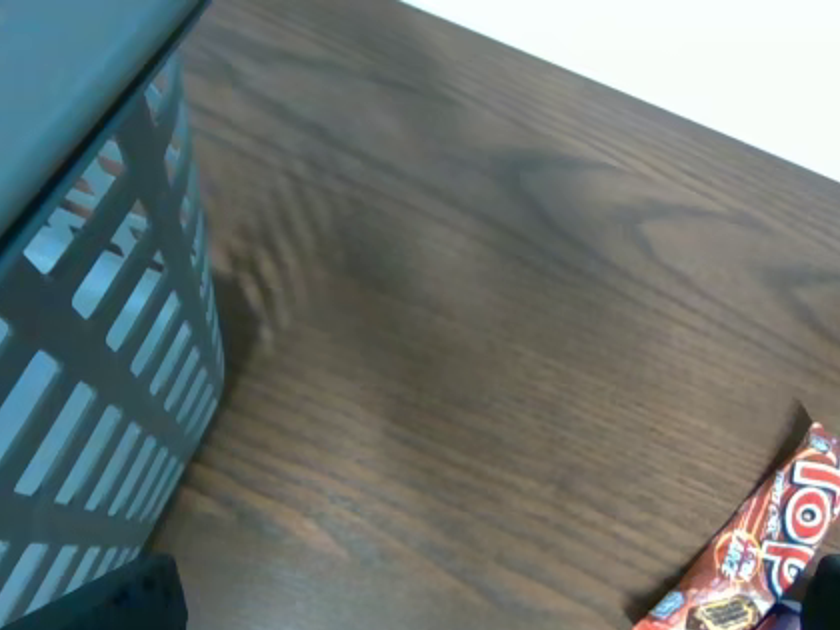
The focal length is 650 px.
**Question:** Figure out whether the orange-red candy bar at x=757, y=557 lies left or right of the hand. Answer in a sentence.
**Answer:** Compared with the jaws, the orange-red candy bar at x=757, y=557 is off to the right.

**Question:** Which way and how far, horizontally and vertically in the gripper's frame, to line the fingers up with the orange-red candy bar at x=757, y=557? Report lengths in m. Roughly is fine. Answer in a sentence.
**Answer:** To line the gripper up with the orange-red candy bar at x=757, y=557 in its own frame, it should move 0.14 meters to the right and 0.17 meters down.

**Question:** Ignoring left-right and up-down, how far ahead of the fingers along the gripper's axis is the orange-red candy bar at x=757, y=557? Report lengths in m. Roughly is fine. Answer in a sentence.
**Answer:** The axial distance from the jaws to the orange-red candy bar at x=757, y=557 is 0.20 meters.

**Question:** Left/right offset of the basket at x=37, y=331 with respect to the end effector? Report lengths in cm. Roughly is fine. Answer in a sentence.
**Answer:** The left-right offset of the basket at x=37, y=331 with respect to the end effector is 10 centimeters to the left.

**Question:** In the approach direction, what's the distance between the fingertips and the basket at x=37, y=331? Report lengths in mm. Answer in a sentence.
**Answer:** Projected onto the approach axis, the distance from the fingertips to the basket at x=37, y=331 comes to 54 millimeters.

